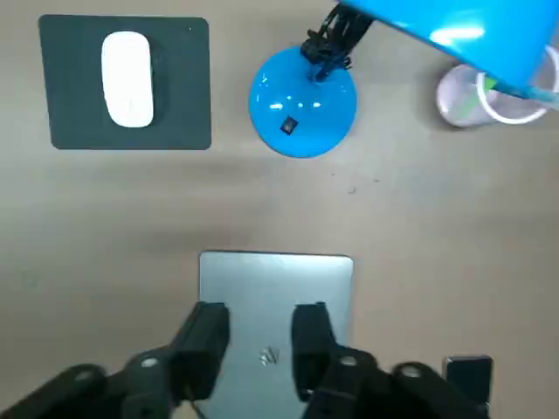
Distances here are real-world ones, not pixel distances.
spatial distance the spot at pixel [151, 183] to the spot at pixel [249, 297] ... 206 millimeters
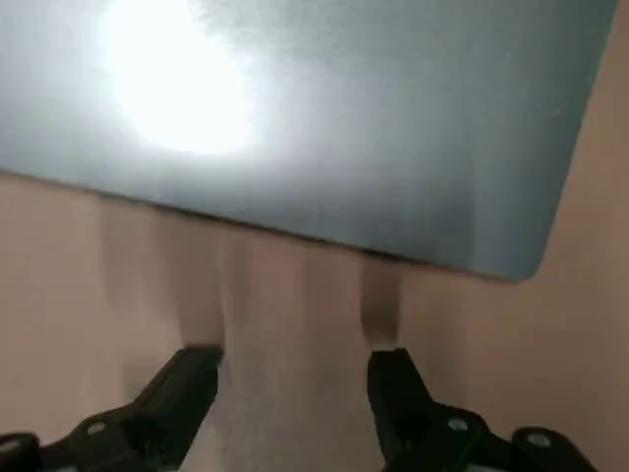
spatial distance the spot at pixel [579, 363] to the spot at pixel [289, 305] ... 145 millimeters
